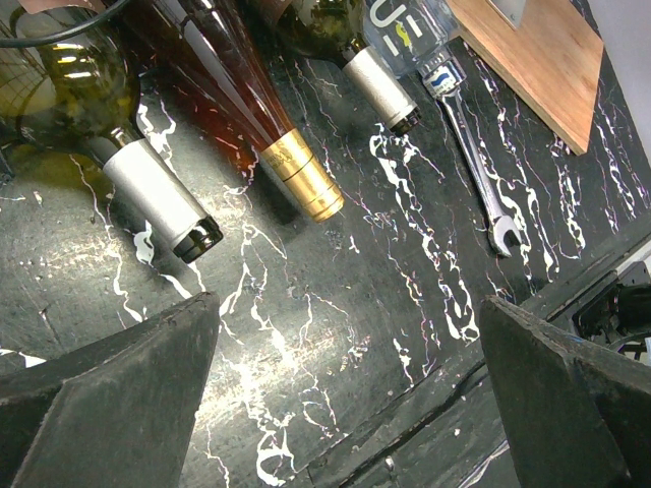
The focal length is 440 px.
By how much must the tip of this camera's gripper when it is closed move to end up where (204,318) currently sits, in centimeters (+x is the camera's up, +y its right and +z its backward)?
(-0.4, -4.4, 1.1)

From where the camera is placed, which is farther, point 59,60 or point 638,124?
point 638,124

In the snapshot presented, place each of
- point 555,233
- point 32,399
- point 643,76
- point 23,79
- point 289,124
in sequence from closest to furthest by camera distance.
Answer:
point 32,399 → point 23,79 → point 289,124 → point 555,233 → point 643,76

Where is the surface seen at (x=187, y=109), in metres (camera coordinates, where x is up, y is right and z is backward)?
(0.096, -0.098, -0.321)

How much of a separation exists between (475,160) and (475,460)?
0.30m

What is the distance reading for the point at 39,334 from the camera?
0.26 meters

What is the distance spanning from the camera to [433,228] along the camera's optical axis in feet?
1.37

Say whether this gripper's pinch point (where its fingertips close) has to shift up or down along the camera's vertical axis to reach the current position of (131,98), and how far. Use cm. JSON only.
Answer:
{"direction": "up", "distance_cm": 9.9}

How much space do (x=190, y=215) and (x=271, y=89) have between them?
106 mm

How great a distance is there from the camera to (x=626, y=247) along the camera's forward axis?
0.60m

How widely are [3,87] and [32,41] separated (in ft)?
0.09

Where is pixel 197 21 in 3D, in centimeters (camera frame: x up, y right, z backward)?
(13.5, -7.7, -27.2)

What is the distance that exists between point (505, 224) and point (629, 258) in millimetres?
278

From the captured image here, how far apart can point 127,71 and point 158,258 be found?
114mm

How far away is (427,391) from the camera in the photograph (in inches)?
15.12

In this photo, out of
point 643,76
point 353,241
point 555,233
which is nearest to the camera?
point 353,241

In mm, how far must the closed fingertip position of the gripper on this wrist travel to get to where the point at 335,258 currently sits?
209

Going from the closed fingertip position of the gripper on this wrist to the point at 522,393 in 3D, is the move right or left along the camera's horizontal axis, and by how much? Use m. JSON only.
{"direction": "right", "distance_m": 0.042}

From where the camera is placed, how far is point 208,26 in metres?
0.27

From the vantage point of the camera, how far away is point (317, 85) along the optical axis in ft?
1.25

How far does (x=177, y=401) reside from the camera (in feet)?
0.39

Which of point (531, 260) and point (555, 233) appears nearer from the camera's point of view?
point (531, 260)

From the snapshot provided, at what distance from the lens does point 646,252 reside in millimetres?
621

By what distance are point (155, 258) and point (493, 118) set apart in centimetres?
39.7

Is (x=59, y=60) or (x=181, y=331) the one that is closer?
(x=181, y=331)

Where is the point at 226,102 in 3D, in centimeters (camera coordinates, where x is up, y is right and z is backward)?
(9.2, -6.3, -28.9)

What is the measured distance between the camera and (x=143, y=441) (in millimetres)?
100
